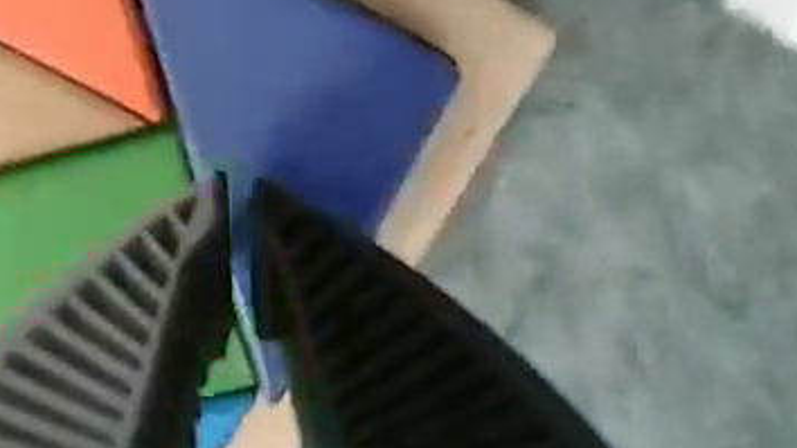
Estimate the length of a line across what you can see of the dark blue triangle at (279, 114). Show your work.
True size ≈ 3.3 cm
Edges: (187, 144), (451, 60)
Size in pixels = sqrt((451 - 187)^2 + (144 - 60)^2) = 277 px
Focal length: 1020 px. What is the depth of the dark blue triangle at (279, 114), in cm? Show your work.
Distance = focal length * true size / size in pixels = 1020 * 3.3 / 277 = 12.2 cm
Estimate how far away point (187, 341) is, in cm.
10.2
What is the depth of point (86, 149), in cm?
12.5
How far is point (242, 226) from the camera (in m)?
0.125
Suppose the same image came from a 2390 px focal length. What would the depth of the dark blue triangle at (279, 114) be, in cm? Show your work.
Distance = focal length * true size / size in pixels = 2390 * 3.3 / 277 = 28.5 cm
